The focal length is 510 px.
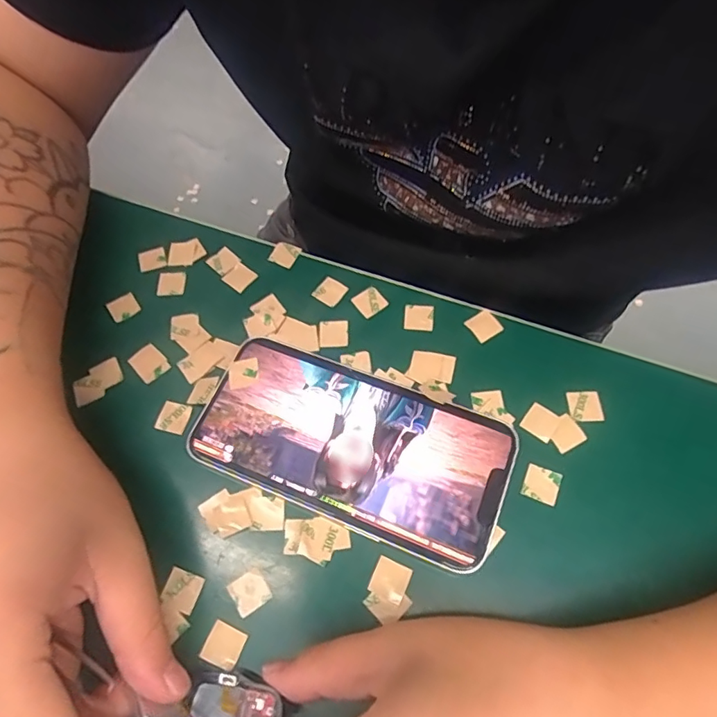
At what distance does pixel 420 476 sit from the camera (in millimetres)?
231

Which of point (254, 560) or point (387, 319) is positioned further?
point (387, 319)

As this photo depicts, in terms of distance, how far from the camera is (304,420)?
24.6 cm

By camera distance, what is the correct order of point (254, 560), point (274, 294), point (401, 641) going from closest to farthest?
point (401, 641)
point (254, 560)
point (274, 294)

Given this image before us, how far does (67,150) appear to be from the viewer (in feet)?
0.94

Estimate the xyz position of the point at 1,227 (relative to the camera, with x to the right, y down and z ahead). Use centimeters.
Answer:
(-16.4, -6.1, 23.7)

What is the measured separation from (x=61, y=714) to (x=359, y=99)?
0.839 ft

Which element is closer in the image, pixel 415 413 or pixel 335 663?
pixel 335 663

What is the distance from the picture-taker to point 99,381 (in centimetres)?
27.0

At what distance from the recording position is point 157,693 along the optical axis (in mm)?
179

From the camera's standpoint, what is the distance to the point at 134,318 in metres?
0.29

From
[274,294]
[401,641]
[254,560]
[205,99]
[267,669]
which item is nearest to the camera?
[401,641]

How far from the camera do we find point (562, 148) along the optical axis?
0.20 m

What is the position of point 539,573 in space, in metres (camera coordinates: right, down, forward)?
(0.076, 0.090, 0.216)

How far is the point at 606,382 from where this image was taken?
0.846 feet

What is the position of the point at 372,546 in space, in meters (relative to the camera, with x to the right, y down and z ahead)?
(0.006, 0.083, 0.226)

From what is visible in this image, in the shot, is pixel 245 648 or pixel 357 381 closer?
pixel 245 648

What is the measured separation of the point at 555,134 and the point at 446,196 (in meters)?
0.08

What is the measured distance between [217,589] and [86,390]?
0.12 metres

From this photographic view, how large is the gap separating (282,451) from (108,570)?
0.09m

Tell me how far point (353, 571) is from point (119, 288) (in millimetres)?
203

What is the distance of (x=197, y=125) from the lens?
4.821 feet
